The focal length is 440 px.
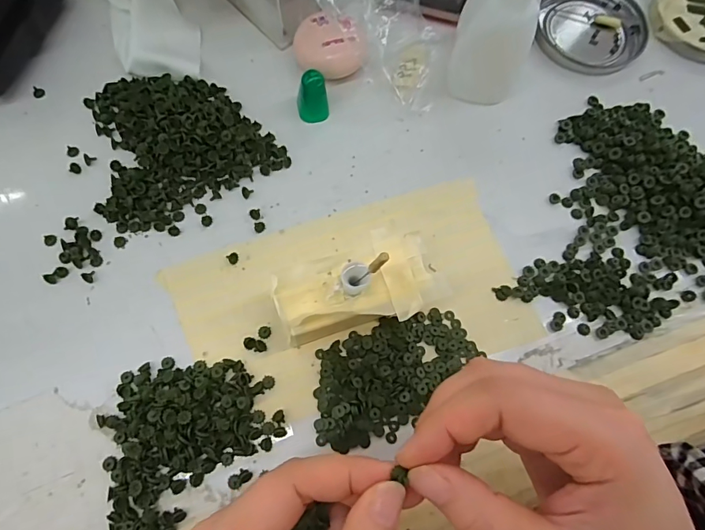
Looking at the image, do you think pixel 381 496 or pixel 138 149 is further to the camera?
pixel 138 149

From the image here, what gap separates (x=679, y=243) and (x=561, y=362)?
0.364 feet

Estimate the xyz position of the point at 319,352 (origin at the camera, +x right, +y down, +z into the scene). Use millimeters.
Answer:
(-19, 50, 243)

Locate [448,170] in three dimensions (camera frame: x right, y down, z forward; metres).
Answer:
(0.062, -0.061, 0.293)

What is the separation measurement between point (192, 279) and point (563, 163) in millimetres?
251

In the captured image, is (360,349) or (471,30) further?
(471,30)

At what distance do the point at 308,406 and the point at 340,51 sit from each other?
22.5 cm

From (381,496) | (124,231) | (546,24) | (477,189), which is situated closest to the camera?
(381,496)

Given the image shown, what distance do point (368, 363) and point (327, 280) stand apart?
5.3 cm

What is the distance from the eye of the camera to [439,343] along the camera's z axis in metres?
0.249

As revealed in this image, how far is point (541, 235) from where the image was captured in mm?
283

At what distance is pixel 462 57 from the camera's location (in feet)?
0.958

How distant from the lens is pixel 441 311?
259 mm

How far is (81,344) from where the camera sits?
0.233m

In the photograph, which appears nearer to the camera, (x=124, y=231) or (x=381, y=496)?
(x=381, y=496)

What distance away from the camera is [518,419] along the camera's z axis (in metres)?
0.150

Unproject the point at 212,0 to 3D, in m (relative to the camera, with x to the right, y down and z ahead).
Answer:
(-0.104, -0.194, 0.326)

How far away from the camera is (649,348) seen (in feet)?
0.853

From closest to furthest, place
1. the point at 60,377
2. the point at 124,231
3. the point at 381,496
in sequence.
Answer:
the point at 381,496 < the point at 60,377 < the point at 124,231

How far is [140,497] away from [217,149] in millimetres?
202

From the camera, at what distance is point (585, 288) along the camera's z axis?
0.880ft

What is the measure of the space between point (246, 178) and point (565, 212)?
0.205 meters

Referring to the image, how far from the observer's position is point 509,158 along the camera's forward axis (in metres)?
0.302
